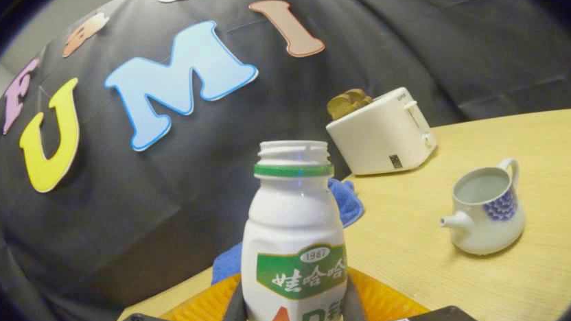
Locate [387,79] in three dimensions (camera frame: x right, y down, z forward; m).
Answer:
(0.333, -0.311, 0.627)

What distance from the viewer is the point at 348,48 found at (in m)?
0.625

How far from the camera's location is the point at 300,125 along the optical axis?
56.1 centimetres

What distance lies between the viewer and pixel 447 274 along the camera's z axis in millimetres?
135

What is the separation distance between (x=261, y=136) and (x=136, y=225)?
0.422 metres

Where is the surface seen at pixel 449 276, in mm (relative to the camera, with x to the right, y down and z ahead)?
(150, 116, 130)

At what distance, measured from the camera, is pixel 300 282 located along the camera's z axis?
0.085 metres

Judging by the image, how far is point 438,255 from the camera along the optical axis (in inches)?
6.54

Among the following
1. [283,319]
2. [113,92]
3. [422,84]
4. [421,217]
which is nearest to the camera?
[283,319]

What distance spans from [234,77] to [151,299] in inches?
29.95

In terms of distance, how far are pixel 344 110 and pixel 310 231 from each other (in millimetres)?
432

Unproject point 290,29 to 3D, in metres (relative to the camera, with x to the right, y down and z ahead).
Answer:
(0.015, -0.469, 0.577)

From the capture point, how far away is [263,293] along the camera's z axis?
0.090m

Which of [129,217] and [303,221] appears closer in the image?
[303,221]

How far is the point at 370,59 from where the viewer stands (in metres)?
0.624

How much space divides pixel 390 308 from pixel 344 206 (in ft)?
1.063

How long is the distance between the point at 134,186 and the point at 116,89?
0.313 meters

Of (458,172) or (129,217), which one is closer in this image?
(458,172)

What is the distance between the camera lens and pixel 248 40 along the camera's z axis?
54.2 cm

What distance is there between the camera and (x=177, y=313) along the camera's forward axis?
70 millimetres

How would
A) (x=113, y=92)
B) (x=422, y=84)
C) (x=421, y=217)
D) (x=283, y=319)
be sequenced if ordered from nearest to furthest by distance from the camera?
(x=283, y=319), (x=421, y=217), (x=113, y=92), (x=422, y=84)

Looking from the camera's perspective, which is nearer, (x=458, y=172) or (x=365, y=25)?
(x=458, y=172)

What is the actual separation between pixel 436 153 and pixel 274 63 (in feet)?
1.578
